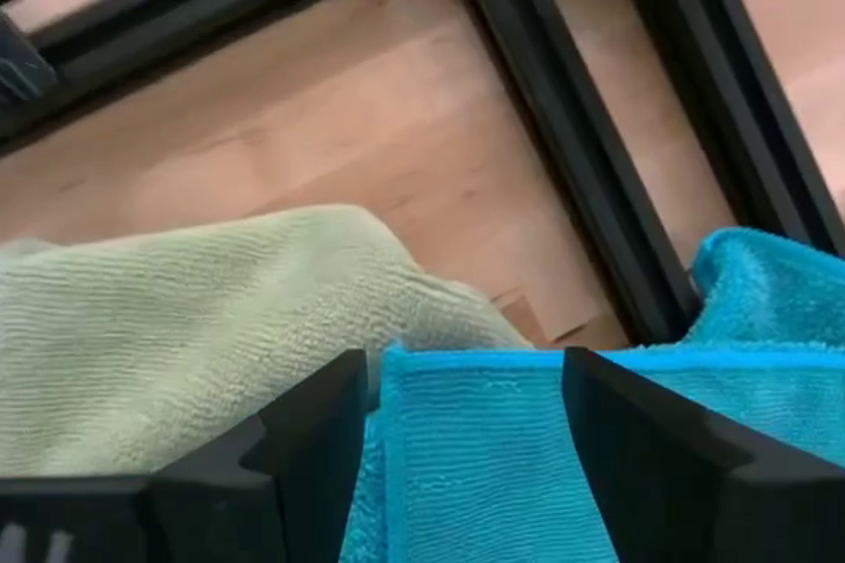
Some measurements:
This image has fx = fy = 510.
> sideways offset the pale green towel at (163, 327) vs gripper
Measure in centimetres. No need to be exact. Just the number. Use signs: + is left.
+9
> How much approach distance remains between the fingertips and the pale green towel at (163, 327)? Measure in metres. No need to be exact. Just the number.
0.04
